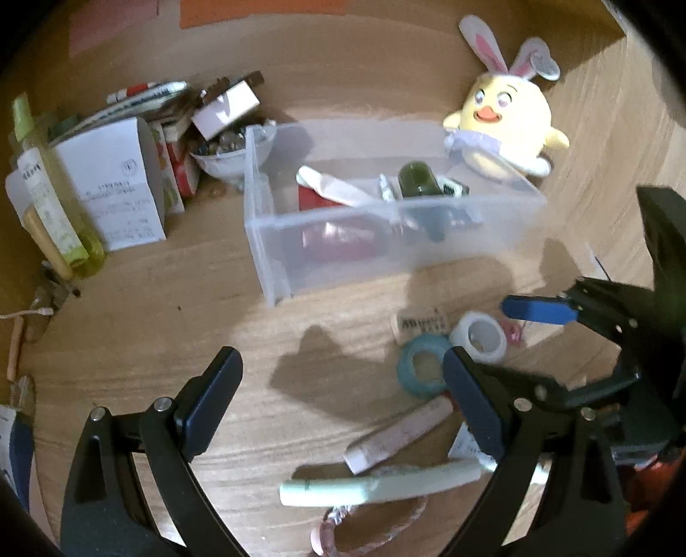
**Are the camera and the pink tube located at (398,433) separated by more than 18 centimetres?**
no

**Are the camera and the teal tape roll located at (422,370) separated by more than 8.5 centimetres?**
yes

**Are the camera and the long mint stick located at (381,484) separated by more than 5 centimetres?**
yes

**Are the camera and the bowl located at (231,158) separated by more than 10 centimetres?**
yes

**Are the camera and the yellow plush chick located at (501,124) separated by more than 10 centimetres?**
yes

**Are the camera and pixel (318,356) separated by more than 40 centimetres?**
no

